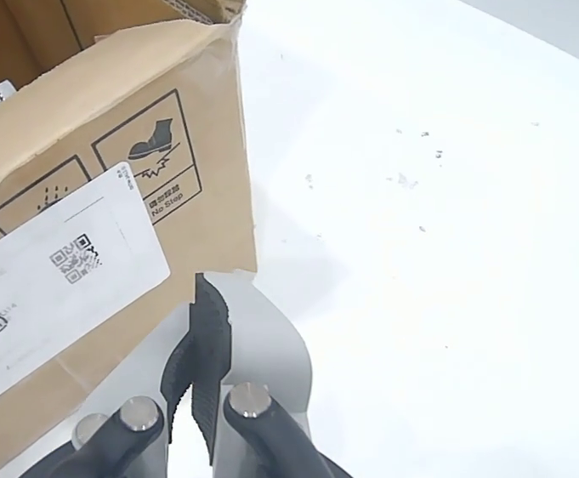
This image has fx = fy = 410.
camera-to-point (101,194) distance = 13.8 cm
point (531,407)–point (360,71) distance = 27.8 cm
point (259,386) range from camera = 8.1 cm
